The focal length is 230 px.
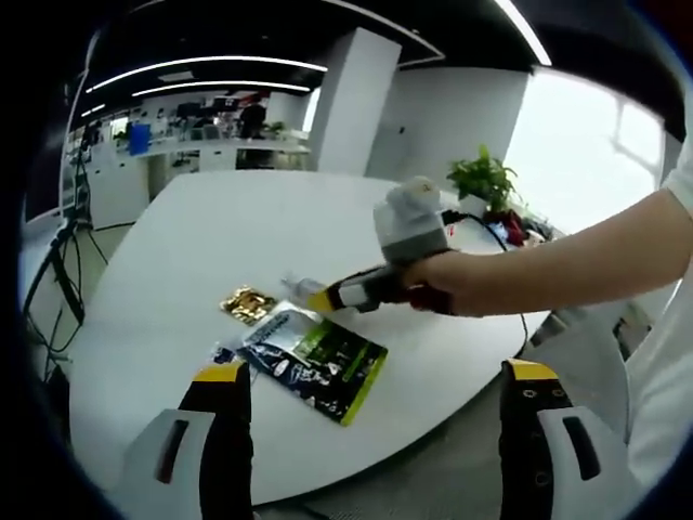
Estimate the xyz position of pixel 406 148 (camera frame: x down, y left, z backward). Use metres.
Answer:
(-1.717, -0.535, -2.997)

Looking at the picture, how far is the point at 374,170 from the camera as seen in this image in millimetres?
3553

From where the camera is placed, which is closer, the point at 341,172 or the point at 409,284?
the point at 409,284

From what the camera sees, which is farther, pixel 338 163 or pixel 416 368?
pixel 338 163

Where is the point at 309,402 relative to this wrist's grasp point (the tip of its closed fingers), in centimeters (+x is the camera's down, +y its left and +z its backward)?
(8.5, 5.8, -7.2)

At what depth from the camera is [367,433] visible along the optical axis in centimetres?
18.2

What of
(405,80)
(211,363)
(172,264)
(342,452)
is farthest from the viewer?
(405,80)

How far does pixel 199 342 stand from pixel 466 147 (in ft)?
9.63

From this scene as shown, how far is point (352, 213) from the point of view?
0.68 m

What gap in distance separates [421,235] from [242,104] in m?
5.02

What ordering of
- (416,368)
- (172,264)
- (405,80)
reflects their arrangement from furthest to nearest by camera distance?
(405,80) → (172,264) → (416,368)

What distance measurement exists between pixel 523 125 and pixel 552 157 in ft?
1.60

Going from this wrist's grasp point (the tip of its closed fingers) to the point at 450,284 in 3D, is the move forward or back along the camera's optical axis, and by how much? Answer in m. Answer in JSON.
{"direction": "forward", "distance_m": 0.069}

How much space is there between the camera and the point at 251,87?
142.47 inches

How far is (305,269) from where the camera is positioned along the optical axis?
38.8cm

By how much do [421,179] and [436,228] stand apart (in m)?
0.05

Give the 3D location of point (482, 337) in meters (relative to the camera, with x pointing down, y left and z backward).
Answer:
(0.119, -0.190, -0.342)

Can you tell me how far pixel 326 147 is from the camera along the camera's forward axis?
2.50m

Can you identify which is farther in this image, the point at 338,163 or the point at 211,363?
the point at 338,163

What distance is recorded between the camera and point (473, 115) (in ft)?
6.95

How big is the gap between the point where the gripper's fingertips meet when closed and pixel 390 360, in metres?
0.16

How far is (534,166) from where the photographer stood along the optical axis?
5.721ft

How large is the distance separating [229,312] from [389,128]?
12.126ft

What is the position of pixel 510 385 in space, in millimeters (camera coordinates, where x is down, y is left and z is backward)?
(52, -63, -78)

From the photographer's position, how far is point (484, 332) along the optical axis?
35.7cm

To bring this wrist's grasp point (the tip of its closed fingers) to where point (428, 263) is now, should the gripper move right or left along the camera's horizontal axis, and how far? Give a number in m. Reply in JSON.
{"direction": "right", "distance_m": 0.055}

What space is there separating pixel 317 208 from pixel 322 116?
2.46 m
